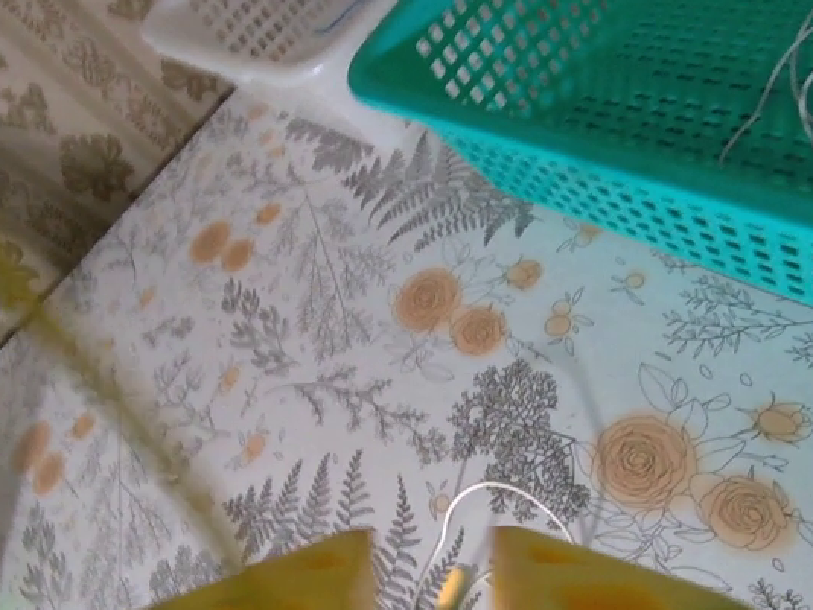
> Side of the teal basket at (589, 157) with respect to the end effector: left or right?
right
> Checking: how far is the teal basket at (589, 157) from my camera right now? I need it in m. Number only.
0.196
> gripper cam: up or down to line up with the teal basket at (589, 157)?
up
